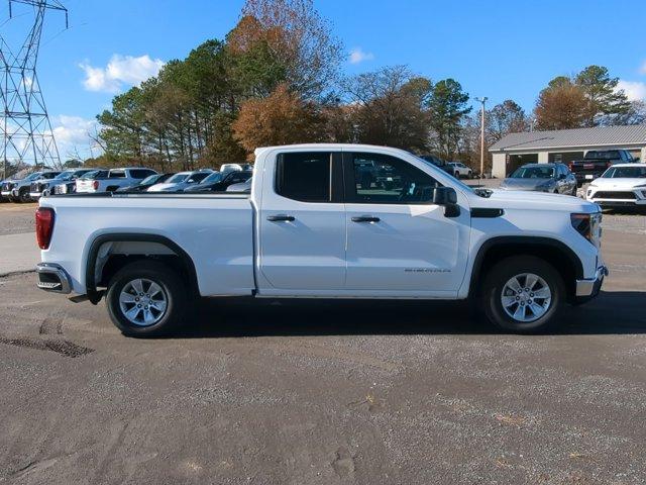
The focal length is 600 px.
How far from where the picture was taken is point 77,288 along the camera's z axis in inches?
241

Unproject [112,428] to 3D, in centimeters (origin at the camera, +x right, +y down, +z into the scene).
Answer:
(-145, 128, 412)

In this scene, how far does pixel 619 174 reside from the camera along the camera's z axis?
66.9 ft

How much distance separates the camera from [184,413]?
14.3 ft

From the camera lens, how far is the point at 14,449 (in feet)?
12.6

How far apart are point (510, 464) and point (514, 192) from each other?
11.9 ft

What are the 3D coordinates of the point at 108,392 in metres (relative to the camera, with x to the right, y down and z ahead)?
(-1.71, 1.19, 4.78)

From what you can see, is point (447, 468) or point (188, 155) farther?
point (188, 155)

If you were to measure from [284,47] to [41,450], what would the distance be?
48047 mm

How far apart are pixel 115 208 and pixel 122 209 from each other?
0.24 feet

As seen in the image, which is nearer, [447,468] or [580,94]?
[447,468]

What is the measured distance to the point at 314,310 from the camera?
7.34 m

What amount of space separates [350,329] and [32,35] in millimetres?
58058

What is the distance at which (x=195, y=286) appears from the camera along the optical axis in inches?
241

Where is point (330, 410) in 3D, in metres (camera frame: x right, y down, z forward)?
(0.06, 1.22, 4.37)

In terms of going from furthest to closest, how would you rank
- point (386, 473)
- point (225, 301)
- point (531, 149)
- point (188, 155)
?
1. point (188, 155)
2. point (531, 149)
3. point (225, 301)
4. point (386, 473)

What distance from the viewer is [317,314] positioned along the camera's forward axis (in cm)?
714

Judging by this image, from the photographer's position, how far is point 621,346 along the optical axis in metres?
5.80

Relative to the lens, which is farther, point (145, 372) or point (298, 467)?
point (145, 372)

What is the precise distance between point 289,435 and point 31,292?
6286 millimetres

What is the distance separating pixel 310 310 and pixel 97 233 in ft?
8.76

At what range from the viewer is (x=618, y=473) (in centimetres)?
346

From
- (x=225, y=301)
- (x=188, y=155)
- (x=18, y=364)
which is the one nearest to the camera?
(x=18, y=364)
